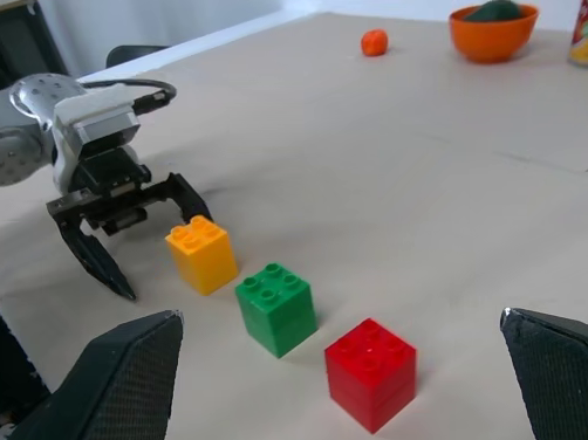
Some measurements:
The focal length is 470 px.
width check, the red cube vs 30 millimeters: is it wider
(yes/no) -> yes
